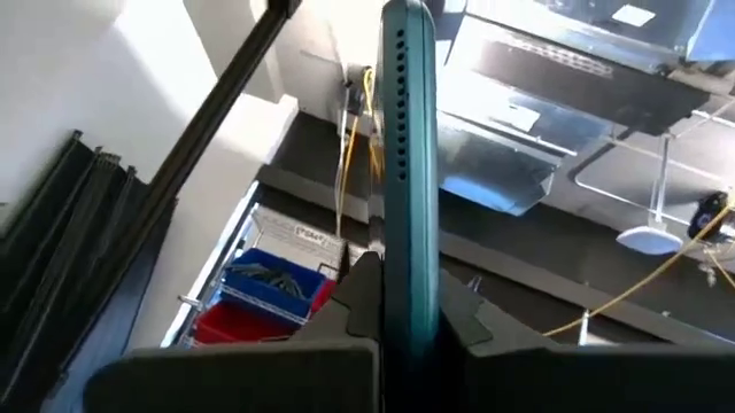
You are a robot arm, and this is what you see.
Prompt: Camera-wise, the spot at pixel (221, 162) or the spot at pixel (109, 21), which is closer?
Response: The spot at pixel (109, 21)

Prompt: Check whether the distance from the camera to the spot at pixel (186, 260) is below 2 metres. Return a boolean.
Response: False

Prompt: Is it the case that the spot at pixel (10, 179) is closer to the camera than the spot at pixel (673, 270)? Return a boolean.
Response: True

